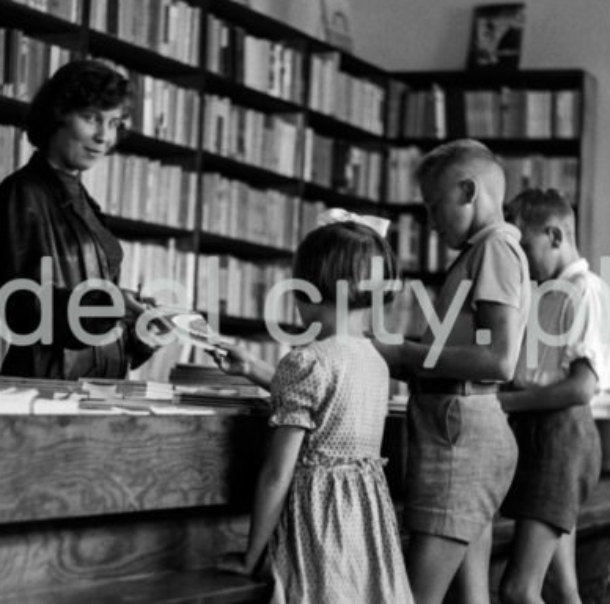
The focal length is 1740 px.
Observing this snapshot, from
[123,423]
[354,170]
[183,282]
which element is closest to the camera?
[123,423]

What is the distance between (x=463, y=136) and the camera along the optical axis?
8646 millimetres

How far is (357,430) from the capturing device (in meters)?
2.95

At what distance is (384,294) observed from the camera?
3.11 meters

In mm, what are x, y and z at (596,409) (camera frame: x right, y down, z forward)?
(1010, 373, 6038)

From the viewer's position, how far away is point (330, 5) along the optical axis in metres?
8.75

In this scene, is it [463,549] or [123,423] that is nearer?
[123,423]

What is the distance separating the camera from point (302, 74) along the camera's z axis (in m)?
7.98

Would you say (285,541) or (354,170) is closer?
(285,541)

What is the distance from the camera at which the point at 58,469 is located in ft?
8.75

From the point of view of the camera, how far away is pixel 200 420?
306 cm

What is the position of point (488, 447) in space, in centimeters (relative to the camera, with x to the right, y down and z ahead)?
(36, 29, 342)

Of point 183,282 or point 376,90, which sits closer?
point 183,282

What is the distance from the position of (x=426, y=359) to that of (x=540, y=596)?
0.93m

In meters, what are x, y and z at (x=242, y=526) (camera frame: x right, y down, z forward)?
(-0.12, 0.42, 3.30)

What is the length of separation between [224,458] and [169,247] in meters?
4.00

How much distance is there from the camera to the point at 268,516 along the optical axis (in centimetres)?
288

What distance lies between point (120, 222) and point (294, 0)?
7.98 ft

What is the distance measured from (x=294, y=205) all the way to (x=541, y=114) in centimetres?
149

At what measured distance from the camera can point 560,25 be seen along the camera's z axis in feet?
29.3

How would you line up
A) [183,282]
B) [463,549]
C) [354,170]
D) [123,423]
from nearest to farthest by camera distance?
[123,423]
[463,549]
[183,282]
[354,170]

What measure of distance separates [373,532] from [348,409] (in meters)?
0.21

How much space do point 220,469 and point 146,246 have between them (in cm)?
378
